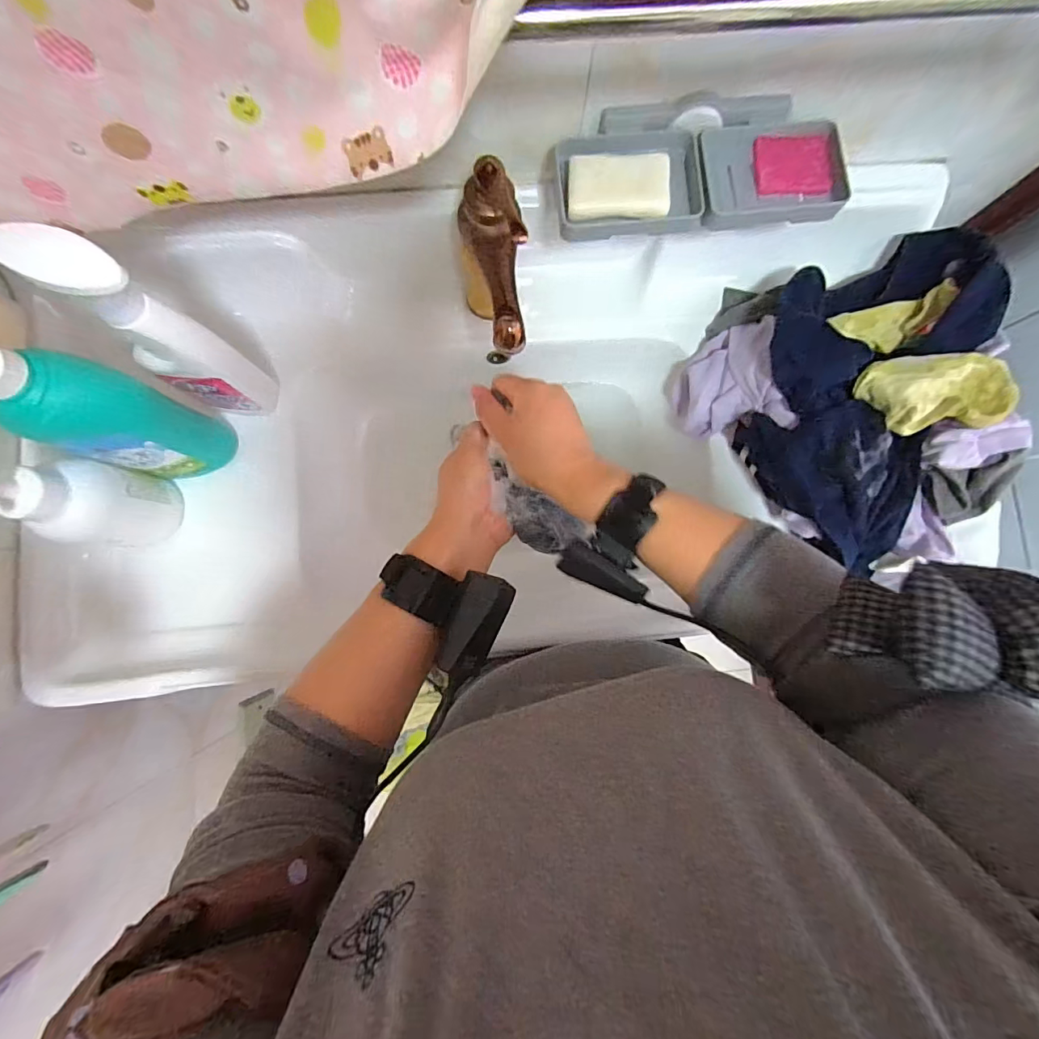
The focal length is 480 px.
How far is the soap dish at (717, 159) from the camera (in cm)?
44.1
